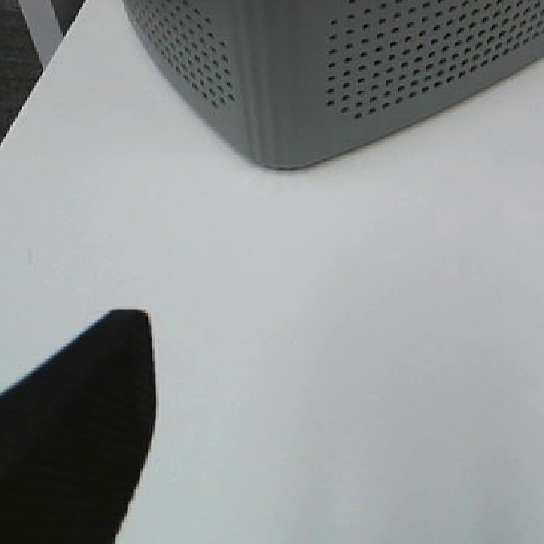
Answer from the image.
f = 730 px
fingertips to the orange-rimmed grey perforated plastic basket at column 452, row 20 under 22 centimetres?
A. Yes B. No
B

